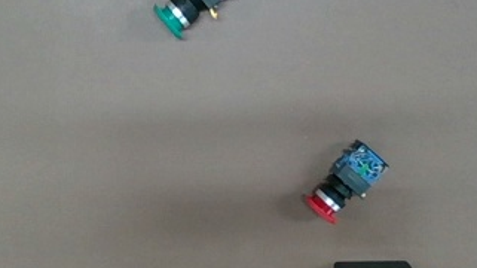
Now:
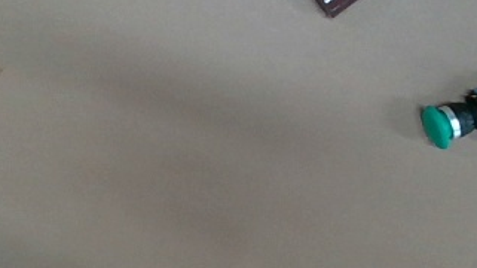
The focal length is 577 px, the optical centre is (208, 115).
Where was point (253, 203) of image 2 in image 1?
[52, 148]
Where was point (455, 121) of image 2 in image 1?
[177, 11]
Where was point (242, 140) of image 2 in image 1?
[20, 96]
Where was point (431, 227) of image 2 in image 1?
[214, 112]
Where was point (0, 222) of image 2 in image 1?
out of view
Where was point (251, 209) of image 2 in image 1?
[54, 153]
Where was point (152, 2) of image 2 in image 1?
out of view
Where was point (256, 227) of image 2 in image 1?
[64, 168]
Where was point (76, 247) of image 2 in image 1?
out of view
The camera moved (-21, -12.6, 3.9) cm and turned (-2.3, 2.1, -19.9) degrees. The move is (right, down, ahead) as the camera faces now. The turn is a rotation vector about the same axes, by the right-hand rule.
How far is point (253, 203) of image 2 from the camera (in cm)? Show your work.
In image 1: (52, 148)
Lens distortion: small
Corrected for the turn = (52, 148) rotated by (2.3, -2.1, 19.9) degrees = (31, 66)
Shift in x = 31 - 253 = -222 px
Pixels from centre = 31 - 208 = -177 px
Depth = (focal length * move right - pixels from centre * move ahead) / shift = (577 * (-21) - (-177) * 3.9) / (-222) = (-12117 - (-690.3)) / (-222) = -11426.7 / (-222) = 51.5 cm
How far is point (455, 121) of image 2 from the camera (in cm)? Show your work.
In image 1: (177, 11)
Lens distortion: small
Corrected for the turn = (177, 11) rotated by (2.3, -2.1, 19.9) degrees = (197, -21)
Shift in x = 197 - 455 = -258 px
Pixels from centre = 197 - 208 = -11 px
Depth = (focal length * move right - pixels from centre * move ahead) / shift = (577 * (-21) - (-11) * 3.9) / (-258) = (-12117 - (-42.9)) / (-258) = -12074.1 / (-258) = 46.8 cm
